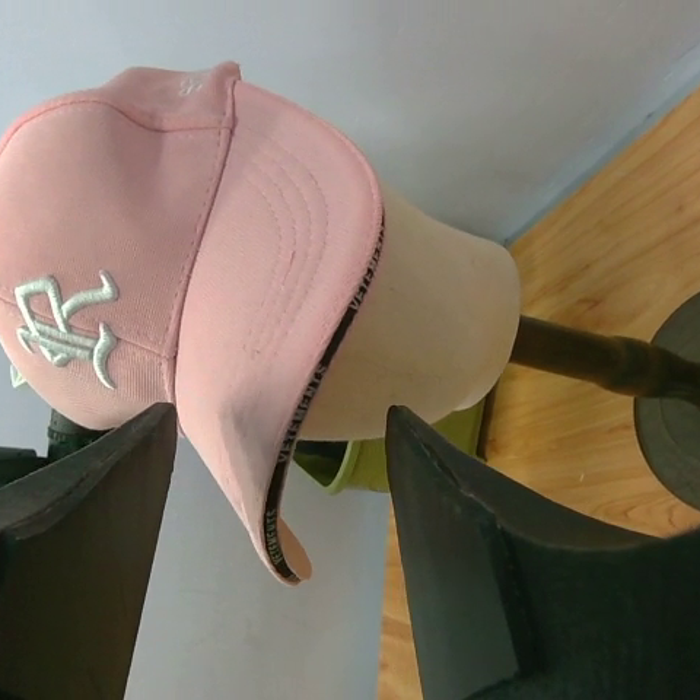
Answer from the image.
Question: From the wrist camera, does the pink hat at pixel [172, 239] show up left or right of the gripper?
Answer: Left.

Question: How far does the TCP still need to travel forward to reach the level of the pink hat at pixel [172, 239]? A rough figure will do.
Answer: 68 mm.

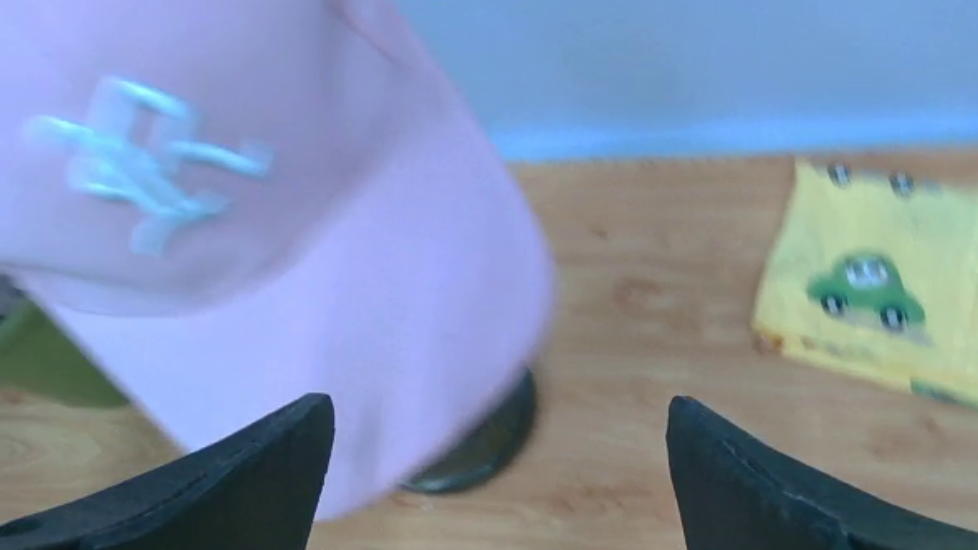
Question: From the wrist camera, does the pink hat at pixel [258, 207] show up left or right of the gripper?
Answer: Left.

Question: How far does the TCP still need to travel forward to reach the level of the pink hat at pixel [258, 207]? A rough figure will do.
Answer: 63 mm.

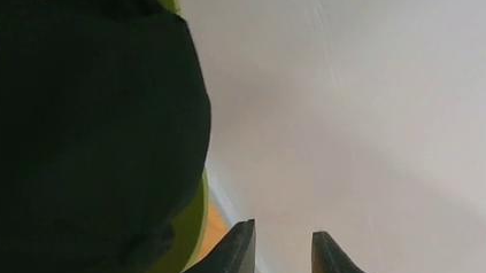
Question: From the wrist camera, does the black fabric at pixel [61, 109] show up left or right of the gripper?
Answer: Left.

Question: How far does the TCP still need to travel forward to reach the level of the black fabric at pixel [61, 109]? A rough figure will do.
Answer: 59 mm.

